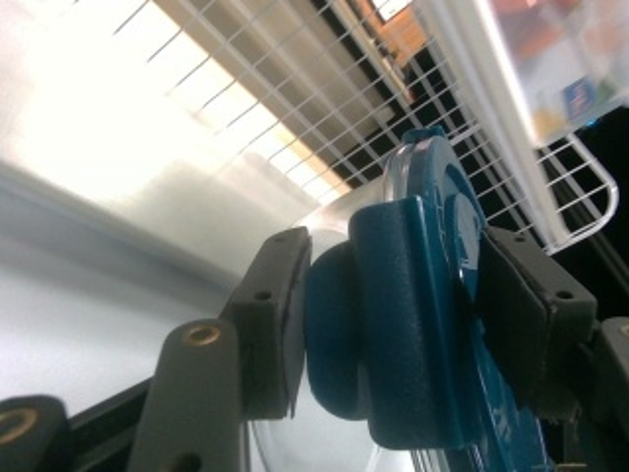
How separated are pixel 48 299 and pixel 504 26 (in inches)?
8.60

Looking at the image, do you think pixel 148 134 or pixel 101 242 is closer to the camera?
pixel 101 242

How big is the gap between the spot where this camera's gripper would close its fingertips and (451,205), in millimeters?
32

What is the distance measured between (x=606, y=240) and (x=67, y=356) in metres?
1.318

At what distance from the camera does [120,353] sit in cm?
19.2

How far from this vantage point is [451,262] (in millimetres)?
101

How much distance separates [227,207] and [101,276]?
0.370 feet

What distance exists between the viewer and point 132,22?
31.3cm

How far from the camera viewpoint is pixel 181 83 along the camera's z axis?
0.332m

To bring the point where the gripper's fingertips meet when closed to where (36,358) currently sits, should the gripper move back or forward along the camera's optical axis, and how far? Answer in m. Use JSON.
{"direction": "forward", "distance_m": 0.052}

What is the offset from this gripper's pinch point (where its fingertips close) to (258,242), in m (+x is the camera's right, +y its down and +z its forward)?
(-0.060, -0.001, 0.201)

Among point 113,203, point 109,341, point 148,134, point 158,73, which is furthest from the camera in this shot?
point 158,73

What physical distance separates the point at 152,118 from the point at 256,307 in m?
0.241

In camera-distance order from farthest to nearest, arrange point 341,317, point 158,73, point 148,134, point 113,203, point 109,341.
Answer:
point 158,73 → point 148,134 → point 113,203 → point 109,341 → point 341,317

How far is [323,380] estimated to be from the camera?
0.321ft

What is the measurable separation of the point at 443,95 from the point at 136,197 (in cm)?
28.2

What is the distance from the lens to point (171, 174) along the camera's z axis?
0.269 metres

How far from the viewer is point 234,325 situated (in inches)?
2.94

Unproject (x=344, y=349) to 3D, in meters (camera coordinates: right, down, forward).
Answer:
(0.007, 0.026, 0.097)

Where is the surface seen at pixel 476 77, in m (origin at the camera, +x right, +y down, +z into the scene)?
(0.073, -0.071, 0.185)

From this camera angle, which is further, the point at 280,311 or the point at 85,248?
the point at 85,248

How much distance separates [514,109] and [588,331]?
0.162 metres

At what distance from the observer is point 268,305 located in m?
0.076

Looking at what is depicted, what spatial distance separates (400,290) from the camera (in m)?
0.092

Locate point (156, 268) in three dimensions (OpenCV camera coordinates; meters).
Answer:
(-0.082, 0.017, 0.231)

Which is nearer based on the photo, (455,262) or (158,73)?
(455,262)

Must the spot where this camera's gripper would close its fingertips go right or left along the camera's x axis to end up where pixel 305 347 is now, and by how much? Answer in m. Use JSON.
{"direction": "left", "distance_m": 0.023}
